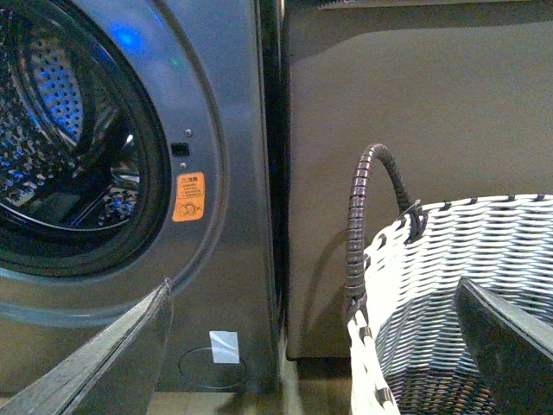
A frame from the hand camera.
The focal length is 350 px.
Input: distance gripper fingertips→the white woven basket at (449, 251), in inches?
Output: 12.6
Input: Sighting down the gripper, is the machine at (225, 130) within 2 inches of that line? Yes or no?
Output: No.
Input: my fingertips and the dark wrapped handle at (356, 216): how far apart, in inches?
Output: 5.0
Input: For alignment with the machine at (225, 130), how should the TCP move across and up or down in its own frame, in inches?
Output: left 2.4, down 1.3
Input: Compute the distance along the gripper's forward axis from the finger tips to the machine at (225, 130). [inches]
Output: 10.5
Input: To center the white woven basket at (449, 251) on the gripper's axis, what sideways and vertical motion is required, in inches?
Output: right 6.9, down 5.9
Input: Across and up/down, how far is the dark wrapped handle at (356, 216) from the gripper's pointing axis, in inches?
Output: right 1.7, down 1.7
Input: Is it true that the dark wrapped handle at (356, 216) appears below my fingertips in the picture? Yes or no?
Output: No.
